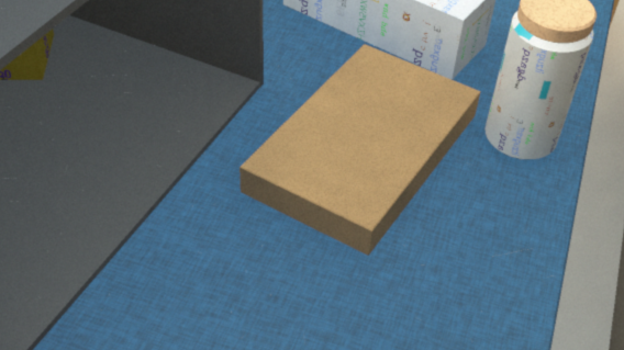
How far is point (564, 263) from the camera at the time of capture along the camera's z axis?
2.179 ft

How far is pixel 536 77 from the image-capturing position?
2.222 ft

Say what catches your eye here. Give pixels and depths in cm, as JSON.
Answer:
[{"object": "jar", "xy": [539, 71], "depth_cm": 67.3}]

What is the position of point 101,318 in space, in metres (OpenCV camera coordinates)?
(-0.151, 0.104, 0.612)

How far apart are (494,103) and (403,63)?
0.103 metres

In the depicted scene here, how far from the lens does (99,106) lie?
76.5cm

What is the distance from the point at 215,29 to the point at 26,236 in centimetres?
25.6

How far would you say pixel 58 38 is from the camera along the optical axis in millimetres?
833

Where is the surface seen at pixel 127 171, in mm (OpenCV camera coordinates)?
(-153, -3, 709)

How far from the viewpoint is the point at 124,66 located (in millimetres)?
807

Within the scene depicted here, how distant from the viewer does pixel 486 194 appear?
715 mm

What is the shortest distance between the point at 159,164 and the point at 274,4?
267 mm

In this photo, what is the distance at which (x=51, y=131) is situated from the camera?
0.740 meters

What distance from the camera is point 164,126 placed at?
75.0 centimetres
